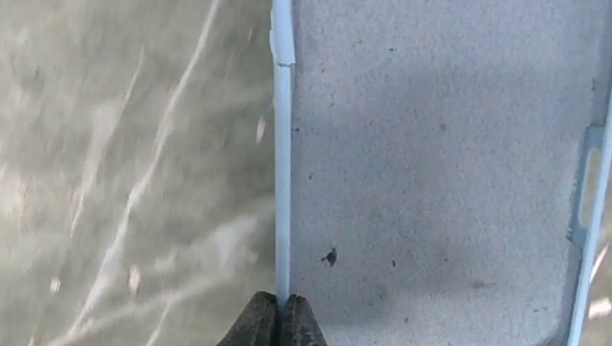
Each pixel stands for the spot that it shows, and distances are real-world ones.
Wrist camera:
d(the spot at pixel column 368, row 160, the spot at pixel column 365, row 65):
2.3 cm.
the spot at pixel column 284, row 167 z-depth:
14.0 cm.
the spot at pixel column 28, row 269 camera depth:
15.3 cm.
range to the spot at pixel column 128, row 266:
15.7 cm.
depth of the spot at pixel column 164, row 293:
16.2 cm.
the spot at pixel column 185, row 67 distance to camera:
14.1 cm.
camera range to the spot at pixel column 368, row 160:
15.1 cm.
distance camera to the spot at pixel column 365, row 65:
14.4 cm.
